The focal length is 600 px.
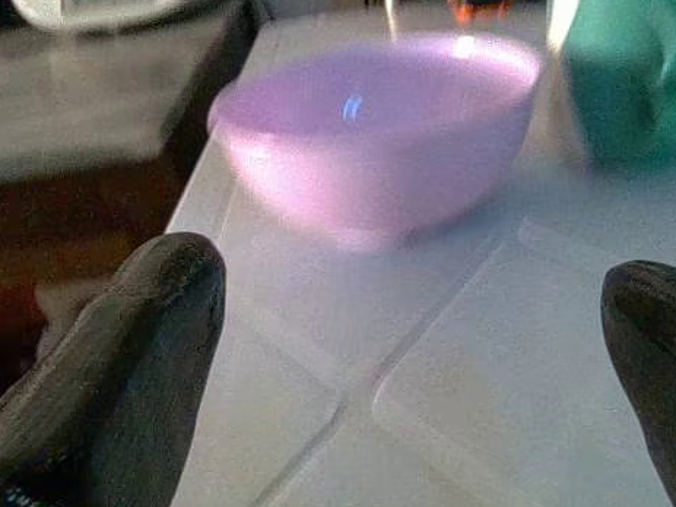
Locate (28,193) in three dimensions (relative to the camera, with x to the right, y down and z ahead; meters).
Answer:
(-0.240, -0.047, 0.469)

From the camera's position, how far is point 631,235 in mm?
233

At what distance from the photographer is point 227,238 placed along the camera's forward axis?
0.934ft

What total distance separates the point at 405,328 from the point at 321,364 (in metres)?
0.033

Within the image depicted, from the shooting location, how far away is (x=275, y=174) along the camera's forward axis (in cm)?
21.8

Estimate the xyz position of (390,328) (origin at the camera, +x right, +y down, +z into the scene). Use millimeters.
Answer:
(19, 27, 212)

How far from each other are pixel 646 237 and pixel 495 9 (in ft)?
1.404

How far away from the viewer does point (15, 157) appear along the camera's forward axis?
44.8 centimetres

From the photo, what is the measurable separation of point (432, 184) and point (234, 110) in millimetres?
101

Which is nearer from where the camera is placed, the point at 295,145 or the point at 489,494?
the point at 489,494

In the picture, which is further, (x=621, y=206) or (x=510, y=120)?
(x=621, y=206)

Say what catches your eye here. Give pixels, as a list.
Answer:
- bowl [380,136]

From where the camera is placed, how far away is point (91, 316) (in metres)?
0.073

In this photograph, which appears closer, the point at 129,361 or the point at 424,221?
the point at 129,361

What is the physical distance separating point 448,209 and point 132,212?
33.5cm

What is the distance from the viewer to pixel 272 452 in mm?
175

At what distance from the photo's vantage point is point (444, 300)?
220mm

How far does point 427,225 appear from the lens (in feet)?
0.775
